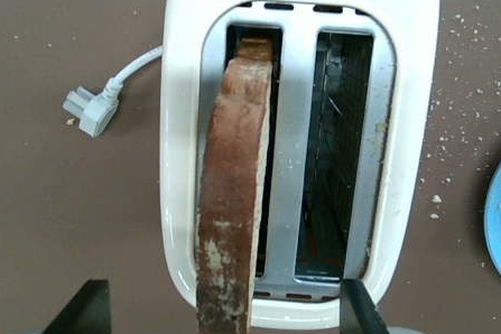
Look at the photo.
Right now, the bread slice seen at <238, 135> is 6.4 centimeters from the gripper tips.
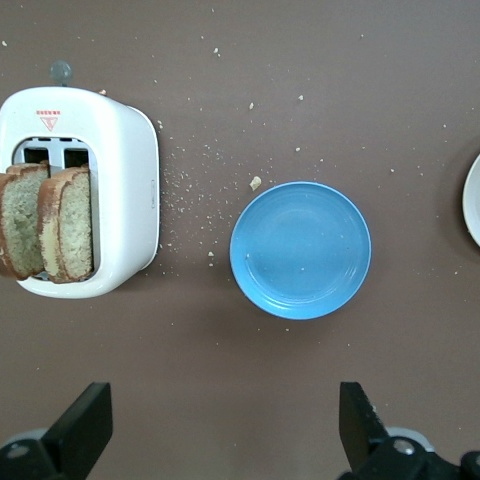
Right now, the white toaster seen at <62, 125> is 33.5 centimeters from the gripper tips.
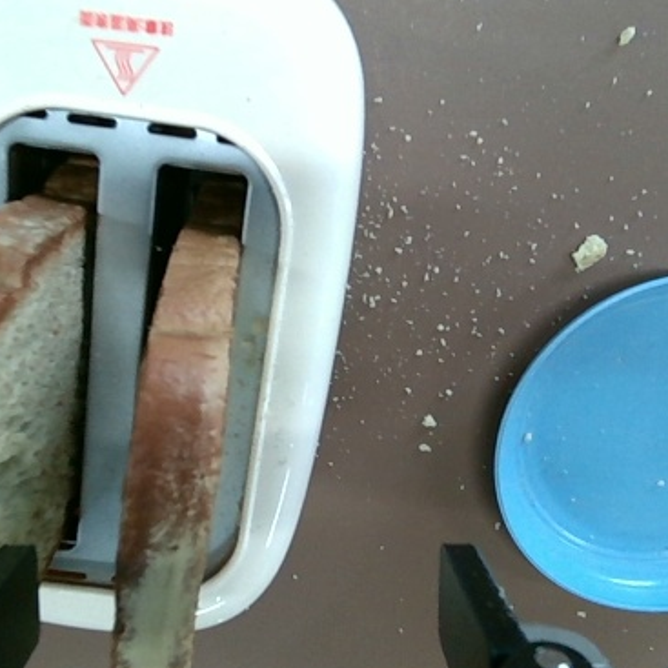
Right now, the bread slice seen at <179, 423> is 4.7 centimeters from the gripper tips.
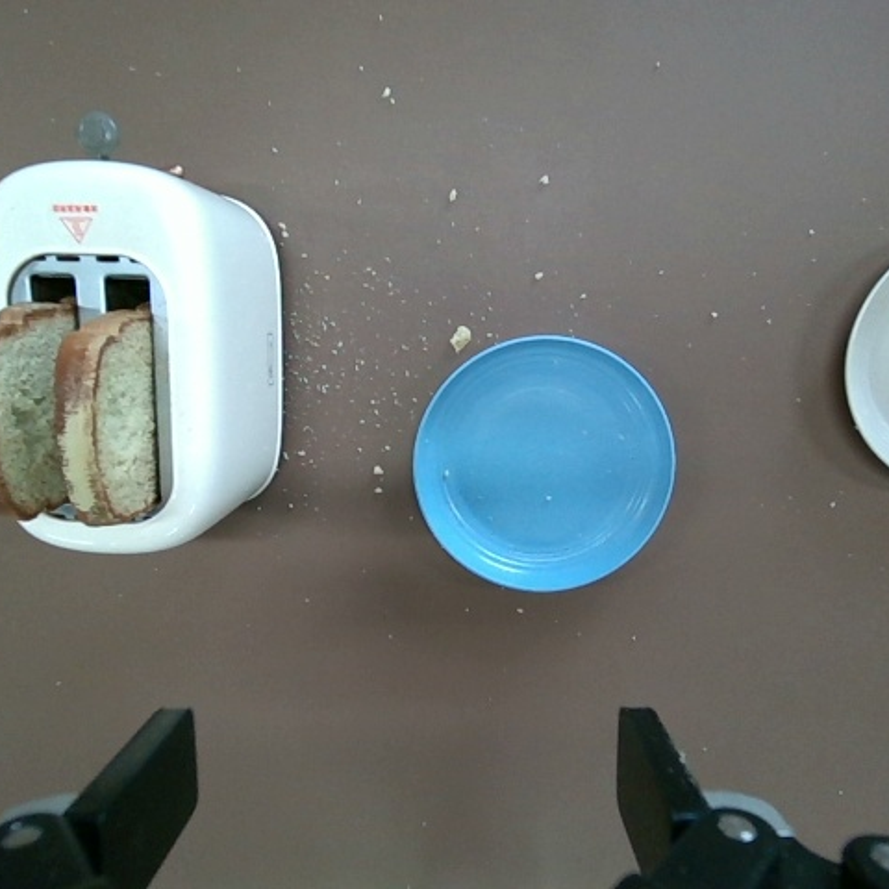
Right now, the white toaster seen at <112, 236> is 33.0 centimeters from the gripper tips.
